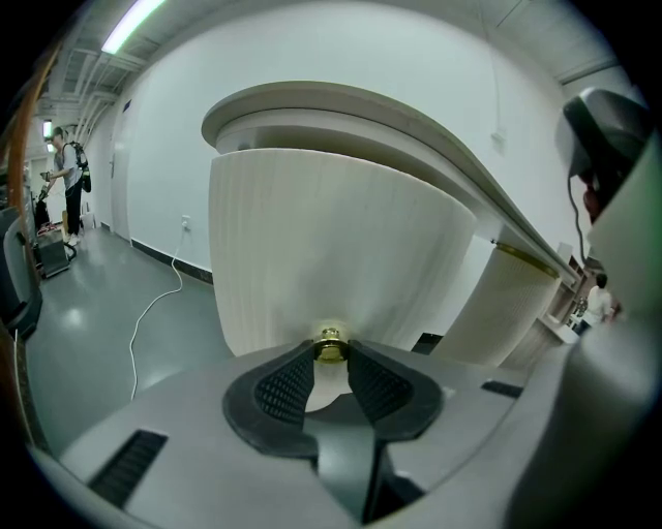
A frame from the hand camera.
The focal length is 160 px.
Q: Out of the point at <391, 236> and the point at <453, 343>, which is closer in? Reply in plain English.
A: The point at <391, 236> is the nearer one.
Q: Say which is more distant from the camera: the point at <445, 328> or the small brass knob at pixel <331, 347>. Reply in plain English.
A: The point at <445, 328> is more distant.
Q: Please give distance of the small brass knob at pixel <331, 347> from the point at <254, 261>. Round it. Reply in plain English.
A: Close to 9 cm.
